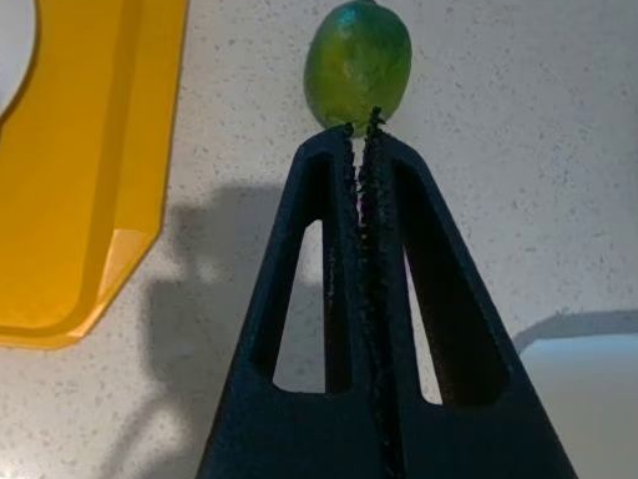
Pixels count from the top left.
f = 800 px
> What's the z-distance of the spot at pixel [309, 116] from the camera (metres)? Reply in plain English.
Along the camera's viewing axis, the spot at pixel [309, 116] is 0.510 metres out.
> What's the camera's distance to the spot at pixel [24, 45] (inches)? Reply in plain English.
Along the camera's viewing axis, the spot at pixel [24, 45] is 17.6 inches out.
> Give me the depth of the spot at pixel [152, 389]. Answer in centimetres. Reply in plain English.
From the viewpoint of this photo, the spot at pixel [152, 389] is 45.0 centimetres away.
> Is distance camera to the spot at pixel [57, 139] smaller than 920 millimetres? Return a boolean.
True
